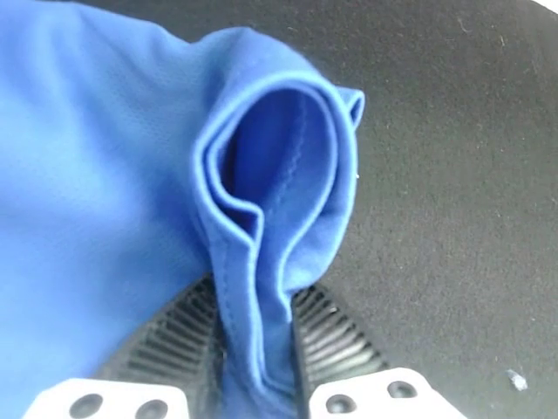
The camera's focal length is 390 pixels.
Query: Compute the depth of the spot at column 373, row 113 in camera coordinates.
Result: Roughly 18.1 centimetres.
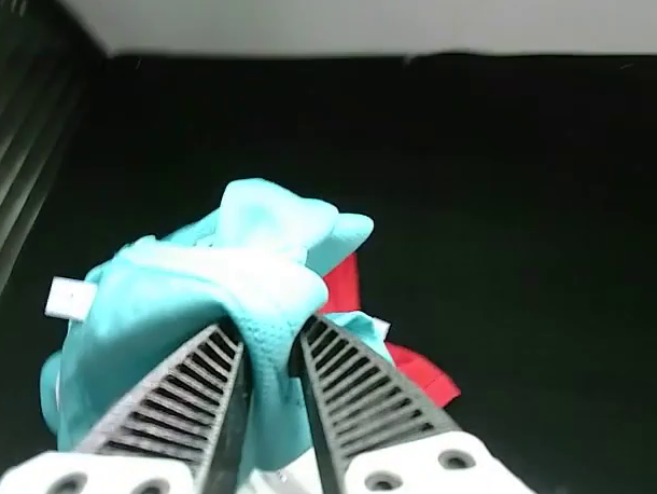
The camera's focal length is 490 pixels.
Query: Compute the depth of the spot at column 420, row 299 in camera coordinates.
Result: Roughly 37.8 centimetres.
